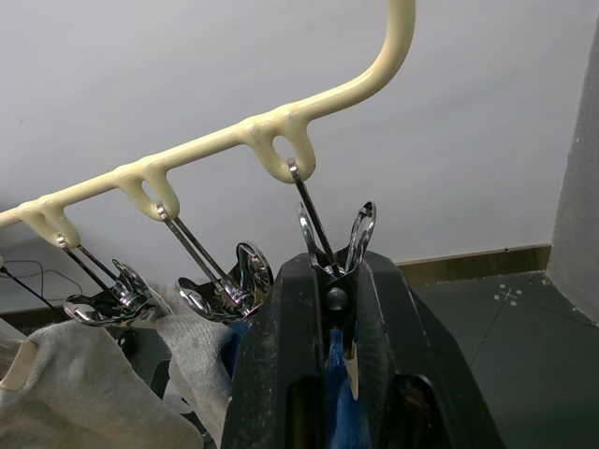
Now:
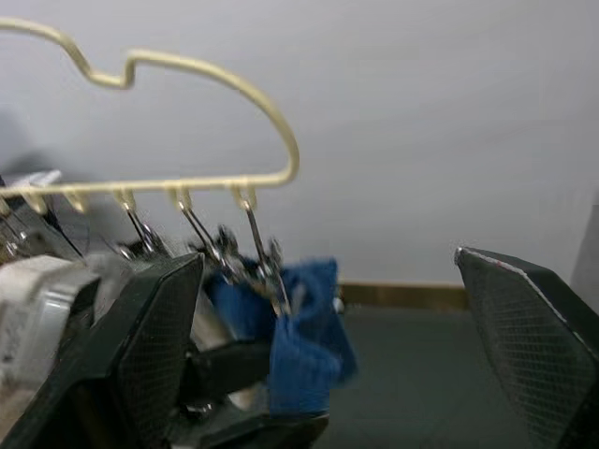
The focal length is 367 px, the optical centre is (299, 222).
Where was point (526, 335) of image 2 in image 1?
on the gripper
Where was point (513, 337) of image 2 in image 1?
on the gripper
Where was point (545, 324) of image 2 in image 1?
on the gripper
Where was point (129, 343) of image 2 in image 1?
on the gripper
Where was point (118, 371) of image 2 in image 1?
on the gripper
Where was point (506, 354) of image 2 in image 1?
on the gripper
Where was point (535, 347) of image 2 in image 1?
on the gripper
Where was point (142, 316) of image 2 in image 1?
on the gripper
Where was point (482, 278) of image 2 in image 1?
on the gripper
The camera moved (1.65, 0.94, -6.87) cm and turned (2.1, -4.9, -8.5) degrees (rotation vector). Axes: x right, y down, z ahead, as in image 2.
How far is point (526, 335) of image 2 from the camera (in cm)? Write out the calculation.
Same point in image 1: it moves with the camera, so can't triangulate
Depth by eye ≈ 7.3 cm
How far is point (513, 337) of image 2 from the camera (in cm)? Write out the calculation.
Same point in image 1: it moves with the camera, so can't triangulate
Depth by eye ≈ 7.7 cm
